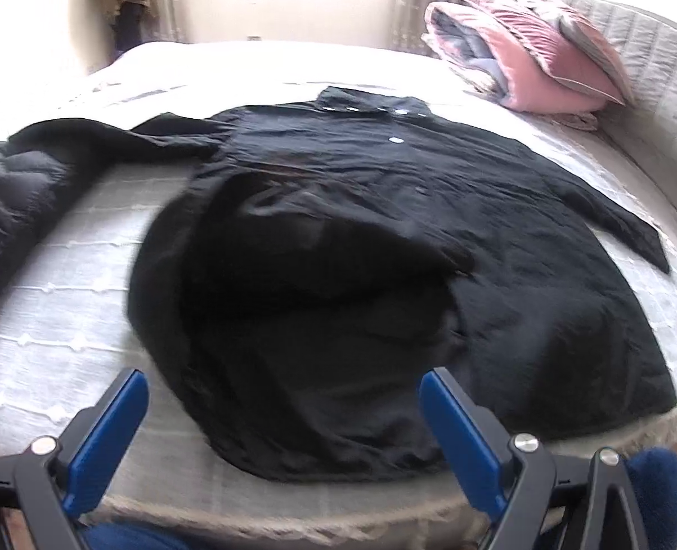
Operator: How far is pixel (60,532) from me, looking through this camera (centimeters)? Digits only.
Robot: 3.3
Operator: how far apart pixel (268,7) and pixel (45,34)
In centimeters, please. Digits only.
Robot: 156.5
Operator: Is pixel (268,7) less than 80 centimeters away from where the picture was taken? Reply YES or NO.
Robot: NO
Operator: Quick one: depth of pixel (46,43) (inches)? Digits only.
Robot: 37.9
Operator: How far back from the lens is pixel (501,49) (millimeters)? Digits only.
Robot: 805
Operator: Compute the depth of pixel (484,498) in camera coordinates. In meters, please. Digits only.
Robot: 0.071
